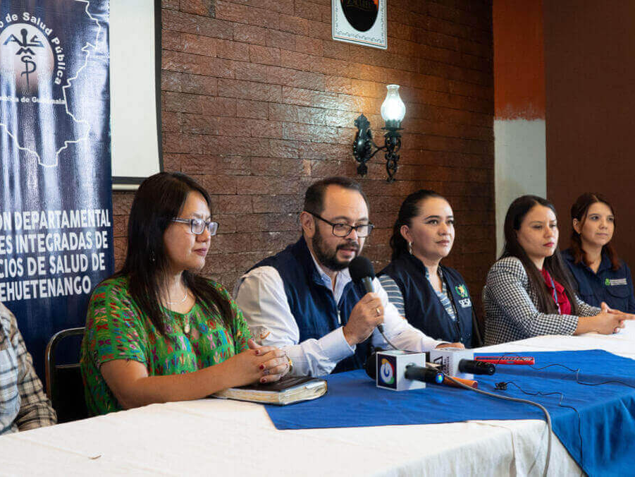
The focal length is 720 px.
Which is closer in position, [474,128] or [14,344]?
[14,344]

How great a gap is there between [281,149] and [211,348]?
2248 mm

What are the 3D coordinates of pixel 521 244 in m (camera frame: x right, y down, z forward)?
(0.98, 0.03, 3.48)

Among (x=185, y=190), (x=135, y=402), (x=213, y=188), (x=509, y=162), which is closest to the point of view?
(x=135, y=402)

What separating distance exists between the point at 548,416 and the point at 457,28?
4262 mm

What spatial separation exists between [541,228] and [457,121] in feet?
6.54

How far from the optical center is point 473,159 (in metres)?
5.38

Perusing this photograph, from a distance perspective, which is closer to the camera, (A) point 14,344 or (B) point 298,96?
(A) point 14,344

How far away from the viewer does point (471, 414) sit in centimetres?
153

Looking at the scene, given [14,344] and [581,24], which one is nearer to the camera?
[14,344]

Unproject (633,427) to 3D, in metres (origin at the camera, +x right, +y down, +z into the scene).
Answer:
(0.74, 0.44, 1.71)

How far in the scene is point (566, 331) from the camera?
2.83 metres

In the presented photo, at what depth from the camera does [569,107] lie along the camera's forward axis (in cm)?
475

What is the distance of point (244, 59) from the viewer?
3919 mm

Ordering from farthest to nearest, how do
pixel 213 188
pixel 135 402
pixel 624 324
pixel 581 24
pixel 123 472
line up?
1. pixel 581 24
2. pixel 213 188
3. pixel 624 324
4. pixel 135 402
5. pixel 123 472

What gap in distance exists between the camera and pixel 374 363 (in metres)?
1.87

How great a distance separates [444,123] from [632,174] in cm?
129

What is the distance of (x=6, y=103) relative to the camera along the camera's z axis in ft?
9.44

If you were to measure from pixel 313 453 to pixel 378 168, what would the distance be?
350 cm

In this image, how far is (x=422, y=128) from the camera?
4.97 m

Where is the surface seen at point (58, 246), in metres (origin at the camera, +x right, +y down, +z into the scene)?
(-1.11, 0.03, 3.03)

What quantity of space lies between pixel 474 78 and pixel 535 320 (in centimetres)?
289

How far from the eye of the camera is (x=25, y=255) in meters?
2.94
